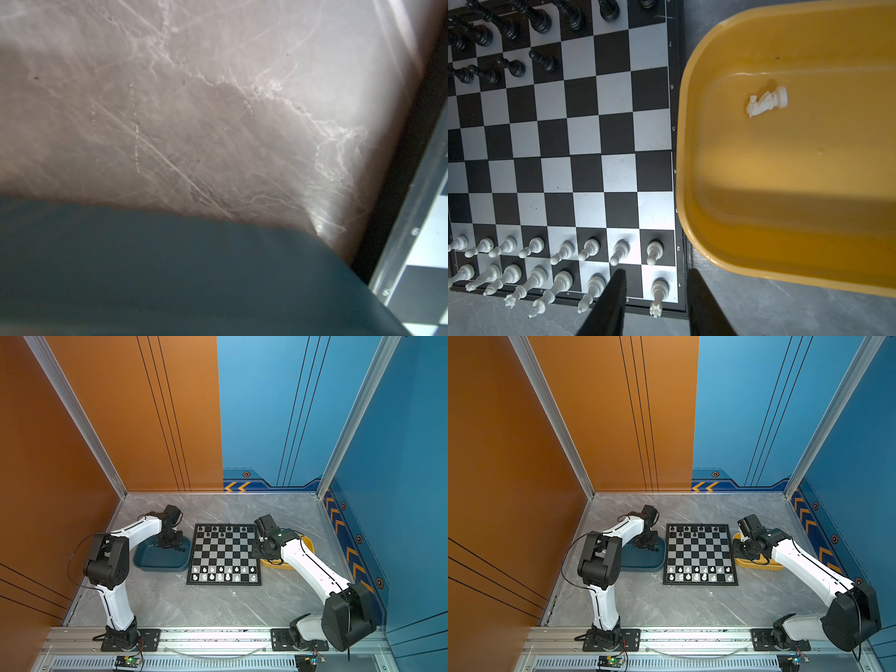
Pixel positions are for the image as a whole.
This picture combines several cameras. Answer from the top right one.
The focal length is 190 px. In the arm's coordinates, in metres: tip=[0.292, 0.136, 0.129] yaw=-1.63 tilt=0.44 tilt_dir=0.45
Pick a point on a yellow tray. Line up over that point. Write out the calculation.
Yellow tray: at (805, 195)
Going straight down, the gripper lands at: (676, 215)
Offset right in the picture: about 0.118 m
Offset up in the picture: about 0.020 m
Picture right, in the arm's axes = (cos(yaw), sin(yaw)) = (cos(-1.63), sin(-1.63)) = (-0.059, -0.998)
Picture up, in the arm's axes = (-sin(yaw), cos(yaw)) = (0.998, -0.059)
Move = offset right * picture right + offset up * picture up = 0.118 * (-0.059, -0.998) + 0.020 * (0.998, -0.059) = (0.013, -0.119) m
New position = tip + move = (0.292, 0.136) + (0.013, -0.119) = (0.305, 0.017) m
Distance to move = sqrt(0.013^2 + (-0.119)^2) = 0.120 m
Lined up before the move (within 0.02 m)? 0.120 >= 0.02, so no
